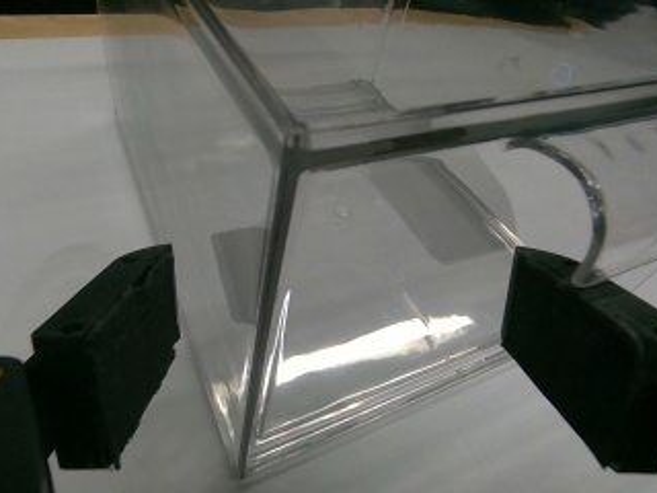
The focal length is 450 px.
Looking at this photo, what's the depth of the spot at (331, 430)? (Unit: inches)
5.5
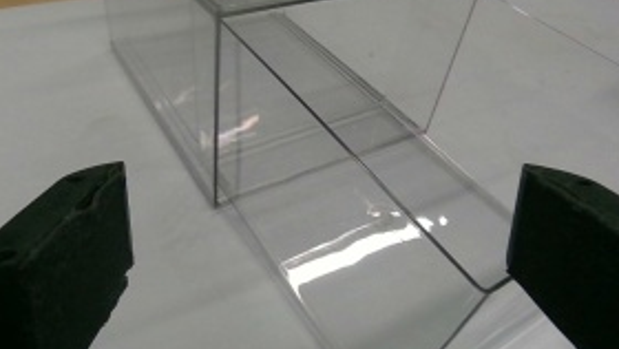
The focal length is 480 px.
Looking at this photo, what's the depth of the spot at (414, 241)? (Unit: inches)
10.2
